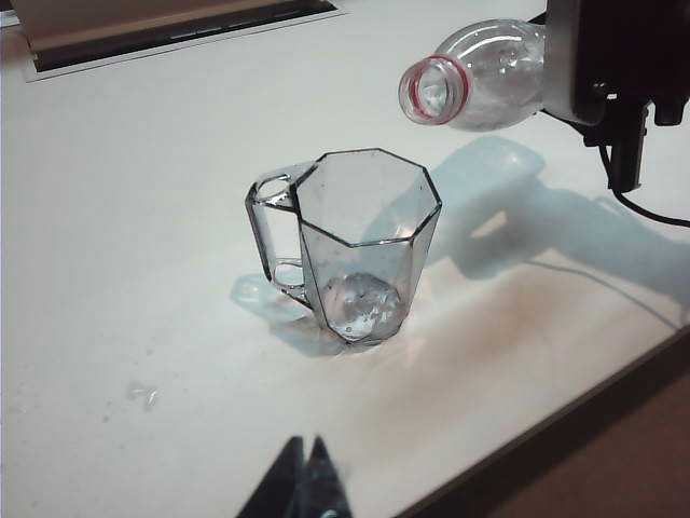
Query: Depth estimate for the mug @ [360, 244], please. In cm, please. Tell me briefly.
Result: The distance from the camera to the mug @ [360, 244] is 24.3cm.
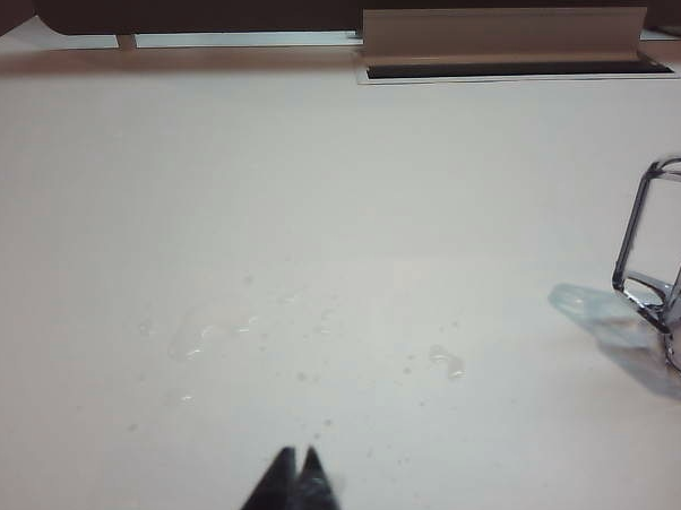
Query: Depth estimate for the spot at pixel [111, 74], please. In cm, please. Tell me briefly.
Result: The distance from the camera to the spot at pixel [111, 74] is 62.6cm.
